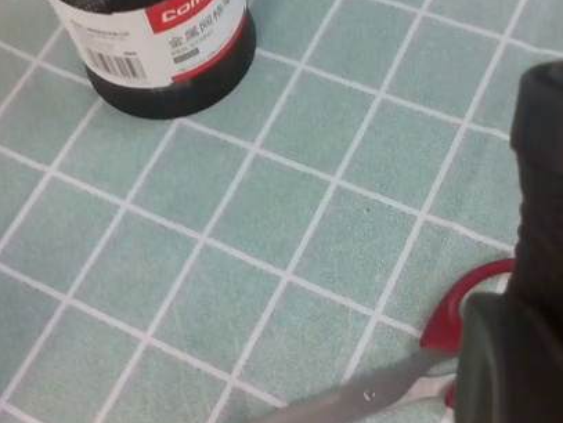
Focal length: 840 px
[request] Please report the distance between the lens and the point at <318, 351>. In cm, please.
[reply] Roughly 33.8 centimeters.
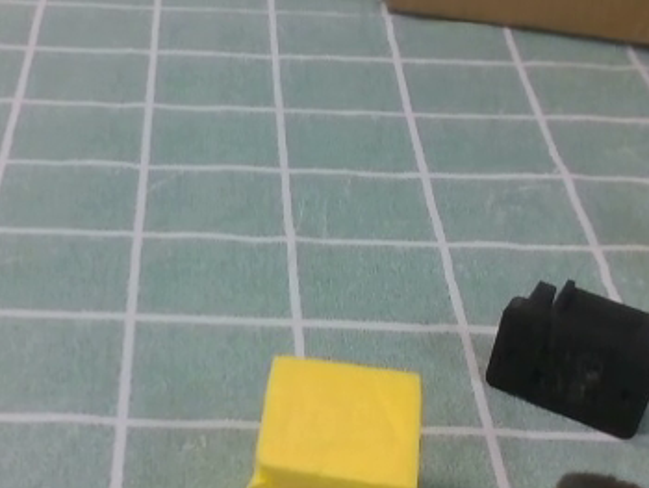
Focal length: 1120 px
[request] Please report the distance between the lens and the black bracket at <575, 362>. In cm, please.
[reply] Roughly 29.7 centimeters.
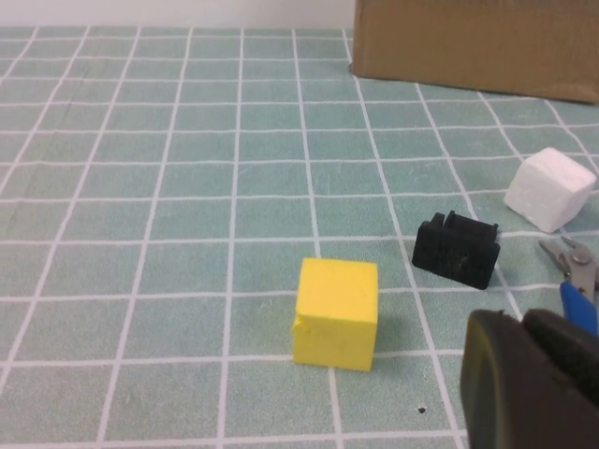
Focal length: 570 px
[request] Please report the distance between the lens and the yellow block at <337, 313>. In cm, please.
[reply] Roughly 23.8 centimeters.
